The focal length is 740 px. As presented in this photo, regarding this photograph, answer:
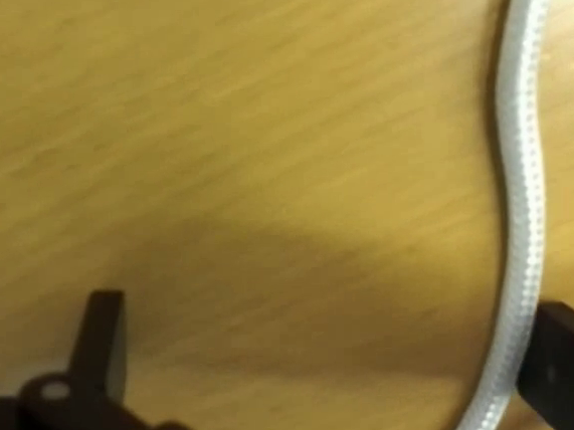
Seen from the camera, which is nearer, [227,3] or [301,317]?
[227,3]

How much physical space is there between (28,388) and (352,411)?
0.09 metres

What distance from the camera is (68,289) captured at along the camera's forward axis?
0.15 meters

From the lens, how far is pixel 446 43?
0.14 meters

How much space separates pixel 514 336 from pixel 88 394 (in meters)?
0.09

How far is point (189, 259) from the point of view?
0.15m

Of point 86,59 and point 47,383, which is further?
point 86,59

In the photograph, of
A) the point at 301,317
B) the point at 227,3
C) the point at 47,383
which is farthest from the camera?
the point at 301,317

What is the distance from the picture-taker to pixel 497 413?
6.74 inches

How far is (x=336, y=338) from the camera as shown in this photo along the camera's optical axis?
0.17 m

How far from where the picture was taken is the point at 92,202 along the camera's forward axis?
148 mm

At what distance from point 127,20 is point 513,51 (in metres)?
0.07

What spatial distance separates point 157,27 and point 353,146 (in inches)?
1.75

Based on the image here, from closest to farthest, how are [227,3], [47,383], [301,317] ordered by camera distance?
[47,383], [227,3], [301,317]

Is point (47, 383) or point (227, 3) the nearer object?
point (47, 383)

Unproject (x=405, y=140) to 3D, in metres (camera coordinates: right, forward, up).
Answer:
(0.023, 0.148, 0.015)

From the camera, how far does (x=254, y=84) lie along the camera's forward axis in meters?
0.14

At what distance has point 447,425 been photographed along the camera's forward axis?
0.18 m

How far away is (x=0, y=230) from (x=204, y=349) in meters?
0.05

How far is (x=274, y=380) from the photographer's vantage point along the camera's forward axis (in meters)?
0.17

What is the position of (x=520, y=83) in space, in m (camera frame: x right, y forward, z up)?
(0.042, 0.142, 0.024)

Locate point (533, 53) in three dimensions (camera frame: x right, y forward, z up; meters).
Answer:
(0.044, 0.140, 0.029)

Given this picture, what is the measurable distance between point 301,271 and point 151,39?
5.7cm
